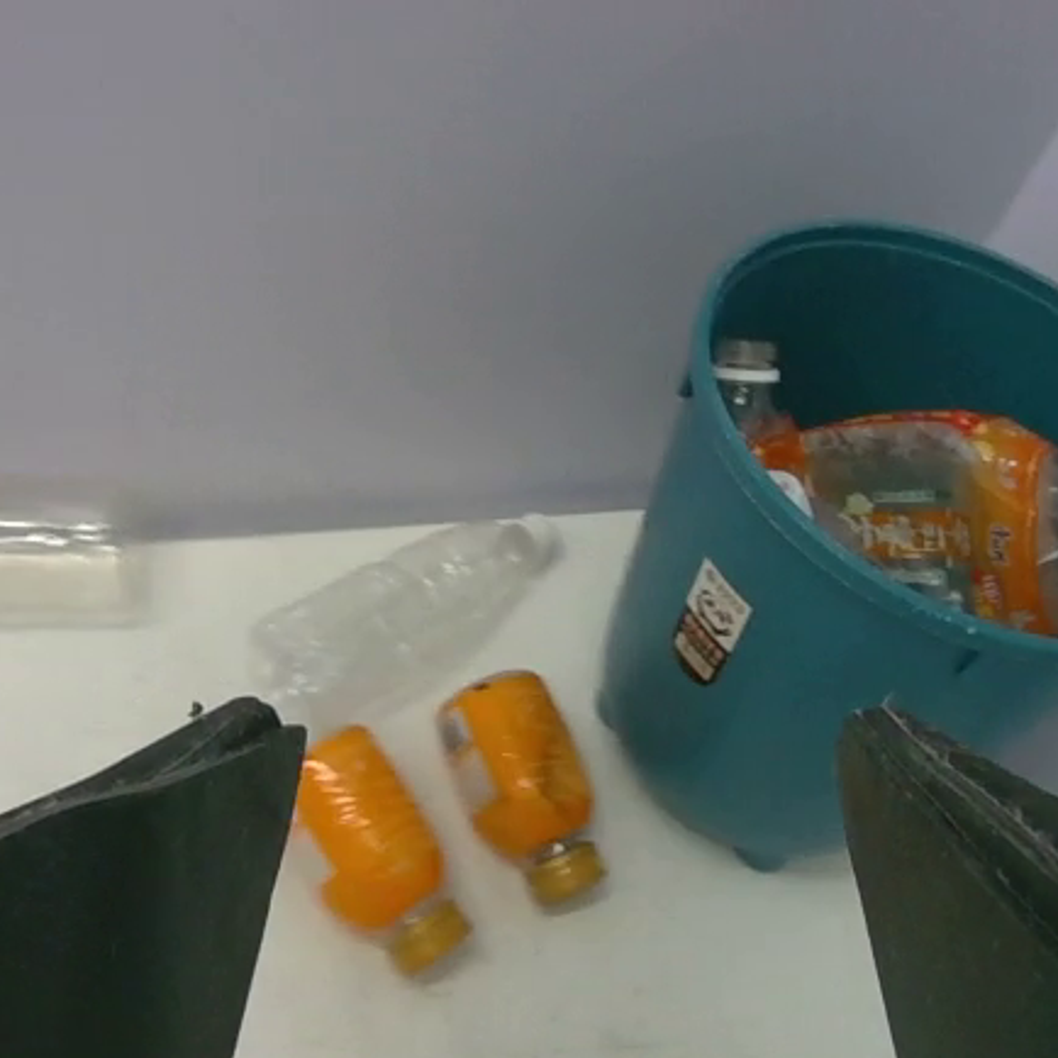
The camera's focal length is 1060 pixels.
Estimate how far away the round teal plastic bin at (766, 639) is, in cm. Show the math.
True size ≈ 23.3 cm
Opposite edges: (726, 270), (1007, 740)
Size in the image = √((1007 - 726)² + (740 - 270)²) = 548 px
Depth = focal length · true size / size in the image = 1060 · 23.3 / 548 = 45.1 cm
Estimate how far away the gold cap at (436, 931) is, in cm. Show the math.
True size ≈ 3.8 cm
Opposite edges: (395, 959), (462, 915)
Size in the image = √((462 - 395)² + (959 - 915)²) = 80 px
Depth = focal length · true size / size in the image = 1060 · 3.8 / 80 = 50.4 cm
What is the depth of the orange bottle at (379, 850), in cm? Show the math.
True size ≈ 5.2 cm
Opposite edges: (326, 877), (428, 826)
Size in the image = √((428 - 326)² + (877 - 826)²) = 114 px
Depth = focal length · true size / size in the image = 1060 · 5.2 / 114 = 48.4 cm
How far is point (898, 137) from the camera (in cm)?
54.7
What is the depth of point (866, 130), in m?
0.537
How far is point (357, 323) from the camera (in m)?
0.552
